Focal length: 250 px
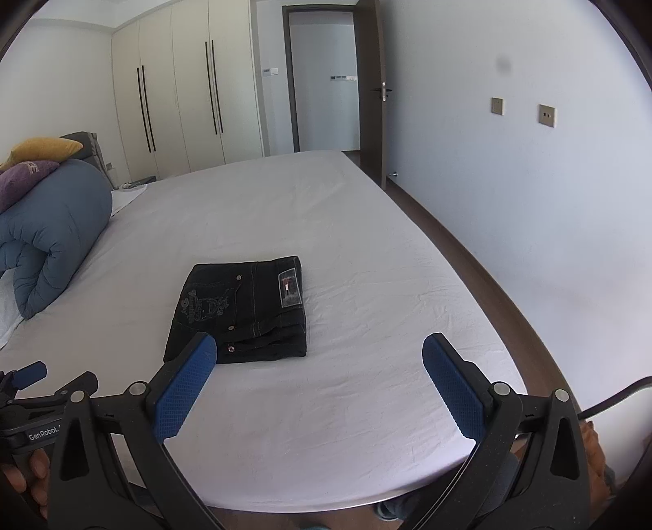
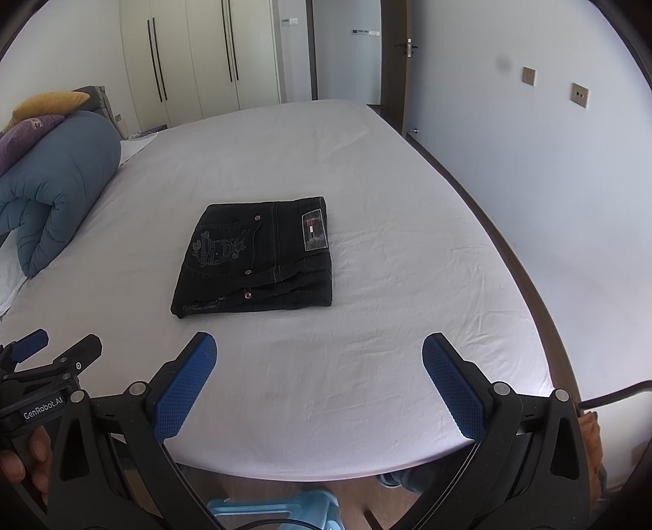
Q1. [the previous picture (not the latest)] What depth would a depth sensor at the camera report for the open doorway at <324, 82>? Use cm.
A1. 287.0 cm

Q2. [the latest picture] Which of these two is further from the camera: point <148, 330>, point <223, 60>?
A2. point <223, 60>

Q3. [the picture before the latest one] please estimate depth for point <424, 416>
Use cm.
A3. 27.9 cm

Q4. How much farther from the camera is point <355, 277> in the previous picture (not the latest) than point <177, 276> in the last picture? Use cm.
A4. 11.0 cm

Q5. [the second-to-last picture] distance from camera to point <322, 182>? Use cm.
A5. 105.1 cm

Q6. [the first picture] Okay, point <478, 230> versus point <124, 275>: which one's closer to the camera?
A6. point <124, 275>

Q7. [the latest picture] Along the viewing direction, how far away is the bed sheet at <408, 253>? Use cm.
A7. 41.1 cm

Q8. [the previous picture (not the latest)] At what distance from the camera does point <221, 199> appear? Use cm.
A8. 101.6 cm

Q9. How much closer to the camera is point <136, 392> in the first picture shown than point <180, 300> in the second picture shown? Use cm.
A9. 27.8 cm

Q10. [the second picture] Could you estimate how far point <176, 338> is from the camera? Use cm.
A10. 32.5 cm

